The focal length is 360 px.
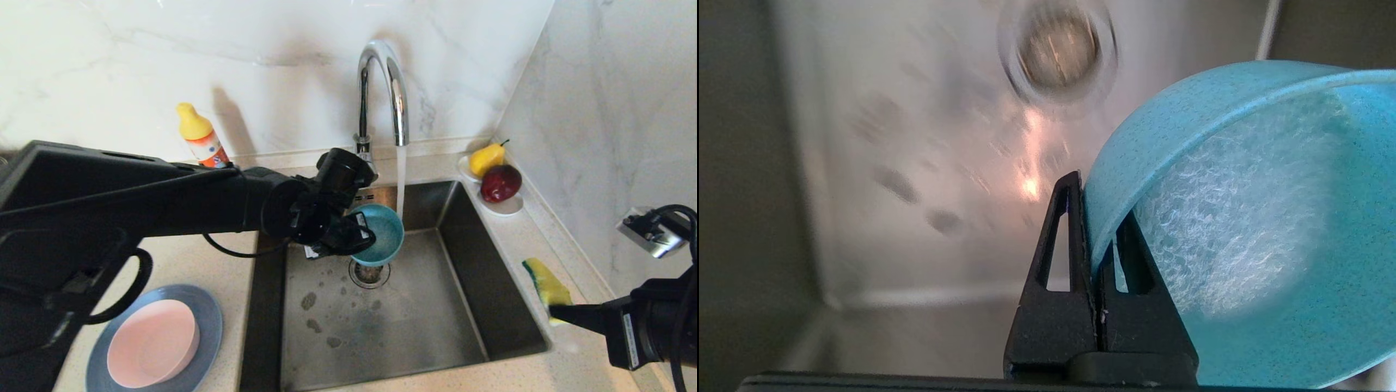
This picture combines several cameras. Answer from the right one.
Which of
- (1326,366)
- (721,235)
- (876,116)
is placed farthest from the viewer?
(876,116)

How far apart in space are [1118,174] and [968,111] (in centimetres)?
27.4

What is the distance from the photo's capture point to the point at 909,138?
330 millimetres

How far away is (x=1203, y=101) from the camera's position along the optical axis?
0.088 m

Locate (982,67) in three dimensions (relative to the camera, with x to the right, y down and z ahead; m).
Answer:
(-0.062, -0.123, 0.327)

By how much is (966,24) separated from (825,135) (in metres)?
0.161

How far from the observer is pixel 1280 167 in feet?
0.448

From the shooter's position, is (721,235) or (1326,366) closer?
(1326,366)

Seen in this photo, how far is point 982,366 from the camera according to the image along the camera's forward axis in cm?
35.0

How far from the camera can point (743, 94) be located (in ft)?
0.748

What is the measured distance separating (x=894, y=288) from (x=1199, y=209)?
0.334 m

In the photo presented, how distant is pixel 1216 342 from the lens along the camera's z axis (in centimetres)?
14.4

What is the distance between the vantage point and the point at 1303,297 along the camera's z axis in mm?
139

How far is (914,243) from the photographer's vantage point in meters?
0.365

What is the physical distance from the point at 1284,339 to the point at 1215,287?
0.100ft

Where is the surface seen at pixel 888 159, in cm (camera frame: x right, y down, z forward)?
(-15.2, -3.7, 33.3)

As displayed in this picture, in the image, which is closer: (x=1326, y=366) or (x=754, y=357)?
(x=1326, y=366)

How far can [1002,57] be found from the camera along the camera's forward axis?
1.080ft

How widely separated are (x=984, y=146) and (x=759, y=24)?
0.189 metres

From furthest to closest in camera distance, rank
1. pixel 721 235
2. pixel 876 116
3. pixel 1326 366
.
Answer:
pixel 876 116
pixel 721 235
pixel 1326 366

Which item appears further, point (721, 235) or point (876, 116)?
point (876, 116)

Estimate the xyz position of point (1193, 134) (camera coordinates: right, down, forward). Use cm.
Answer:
(3.2, -1.5, 7.9)

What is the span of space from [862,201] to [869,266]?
0.233 ft
